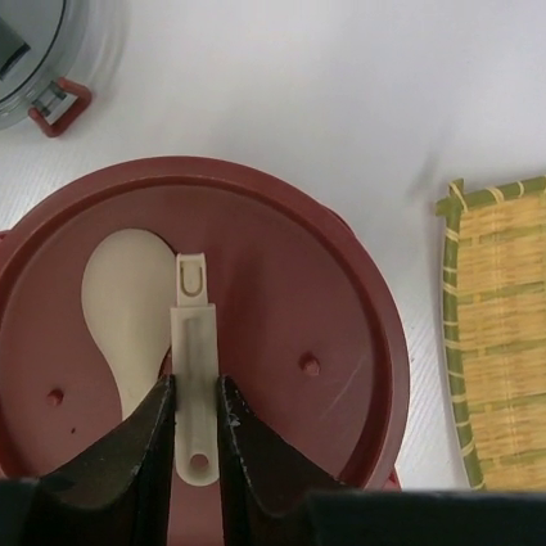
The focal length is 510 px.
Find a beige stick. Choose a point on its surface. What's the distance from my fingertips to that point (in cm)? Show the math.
Where the fingertips would meet: at (194, 381), depth ≈ 14.9 cm
Beige stick: at (193, 328), depth ≈ 14.4 cm
Ahead = object depth - fingertip depth = 14.4 - 14.9 = -0.5 cm
Right of the fingertips ≈ 0.0 cm
Down from the fingertips ≈ -1.6 cm
Total distance = √(ahead² + right² + down²) = √((-0.5)² + 0.0² + (-1.6)²) = 1.7 cm
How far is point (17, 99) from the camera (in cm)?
28.1
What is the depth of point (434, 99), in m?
0.293
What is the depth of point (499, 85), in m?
0.288
